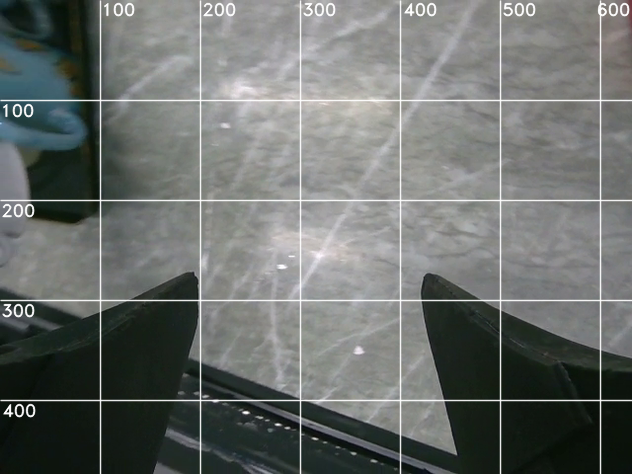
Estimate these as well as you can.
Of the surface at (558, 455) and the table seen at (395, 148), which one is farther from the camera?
table seen at (395, 148)
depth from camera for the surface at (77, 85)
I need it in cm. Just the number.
38.5
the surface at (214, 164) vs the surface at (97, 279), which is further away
surface at (97, 279)
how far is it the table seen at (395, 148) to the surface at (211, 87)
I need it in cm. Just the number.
18.1
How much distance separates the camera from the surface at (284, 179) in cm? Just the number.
35.3
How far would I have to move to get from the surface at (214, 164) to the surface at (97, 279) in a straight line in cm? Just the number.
21.8
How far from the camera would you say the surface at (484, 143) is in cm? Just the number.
29.5
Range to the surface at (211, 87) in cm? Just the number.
35.9
